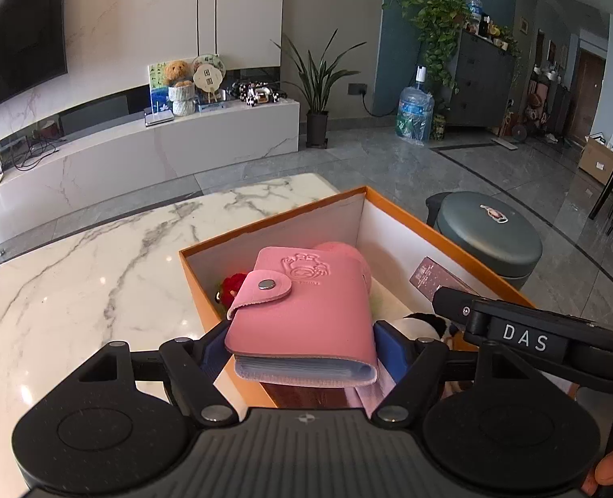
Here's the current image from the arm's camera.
Question: What depth does the camera see the orange box at 272,223 at? Tell me briefly.
Answer: The depth is 275 mm.

Question: Which is the far one, the pink card wallet at 304,308 or point 64,195? Tell me briefly.
Answer: Point 64,195 is further away.

Question: Nearer to camera: point 405,137, or point 115,359? Tell me briefly.
Answer: I'd say point 115,359.

Question: What's the depth of point 64,332 in this frame? Tell me briefly.
Answer: Looks like 274 mm.

Question: Estimate the camera's range to point 419,69. Tell me briefly.
Answer: Its depth is about 1734 mm.

Question: Distance of point 242,27 from the lens? Tell me briefly.
Answer: Close to 1296 mm.

Question: Checking: how far is the pink card wallet at 304,308 from the orange box at 272,223? Tell me briefly.
Answer: That's roughly 143 mm.

